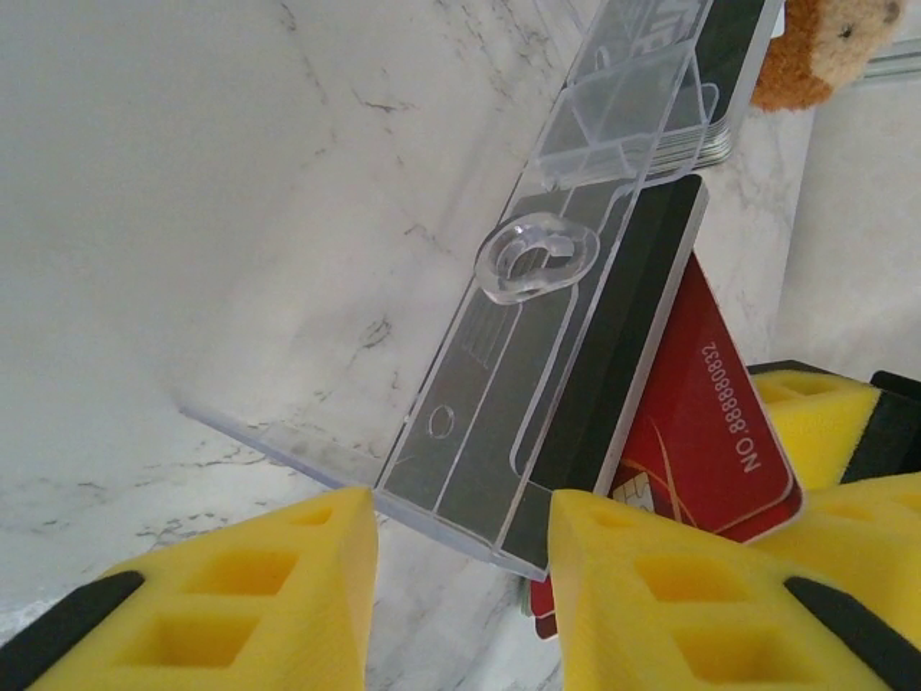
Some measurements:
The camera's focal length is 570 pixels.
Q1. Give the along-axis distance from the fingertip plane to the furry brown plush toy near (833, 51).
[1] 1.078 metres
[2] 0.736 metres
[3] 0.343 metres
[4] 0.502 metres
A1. 3

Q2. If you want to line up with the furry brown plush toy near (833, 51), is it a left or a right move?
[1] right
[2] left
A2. 1

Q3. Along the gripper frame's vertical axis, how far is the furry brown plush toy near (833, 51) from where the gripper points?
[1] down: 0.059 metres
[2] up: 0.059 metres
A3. 2

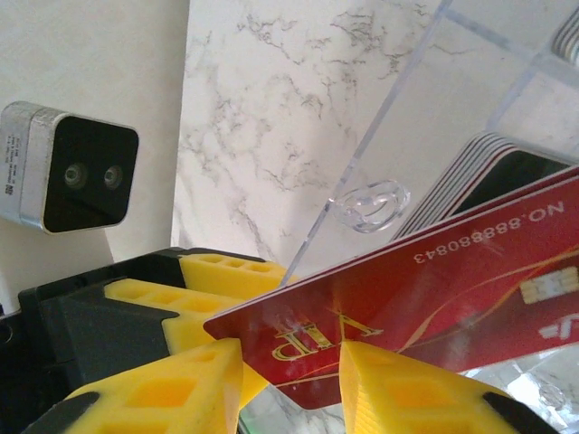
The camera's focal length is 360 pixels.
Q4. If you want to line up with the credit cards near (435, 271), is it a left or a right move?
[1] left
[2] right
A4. 2

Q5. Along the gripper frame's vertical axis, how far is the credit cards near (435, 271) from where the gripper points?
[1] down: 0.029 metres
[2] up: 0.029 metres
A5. 2

